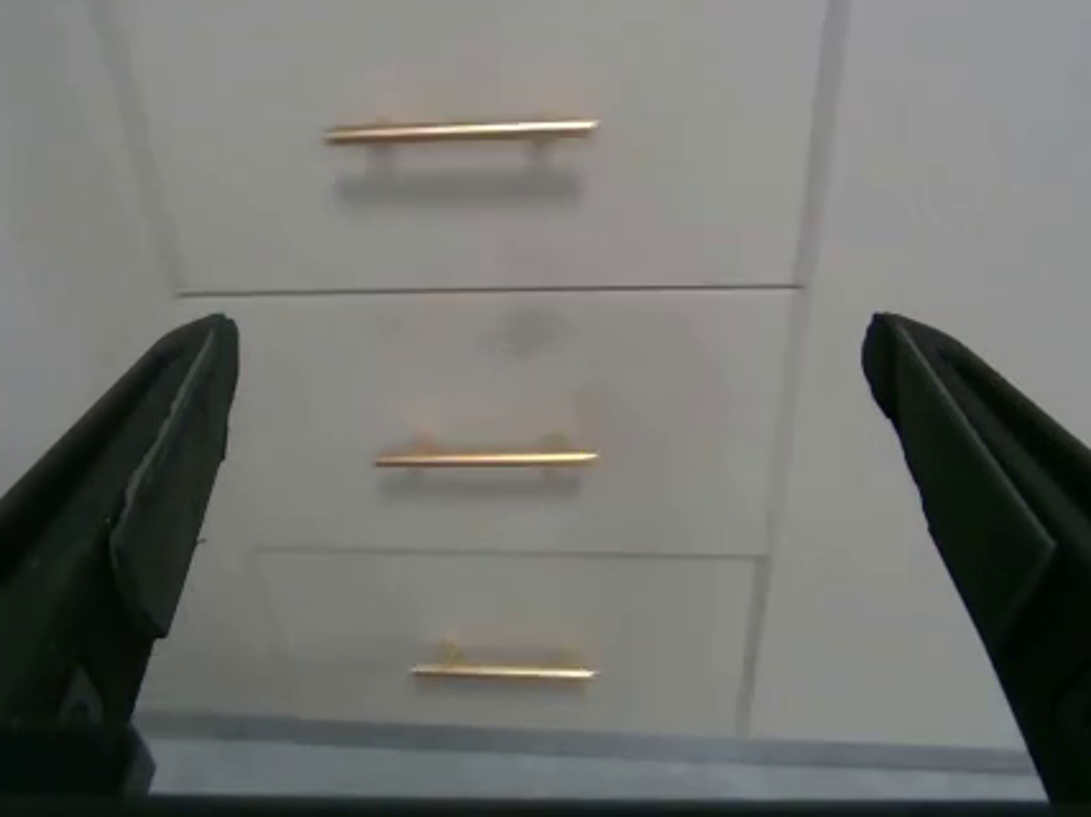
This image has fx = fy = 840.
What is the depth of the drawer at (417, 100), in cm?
46.4
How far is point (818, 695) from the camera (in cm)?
68.8
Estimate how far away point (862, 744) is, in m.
0.750
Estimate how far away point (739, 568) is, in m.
0.617
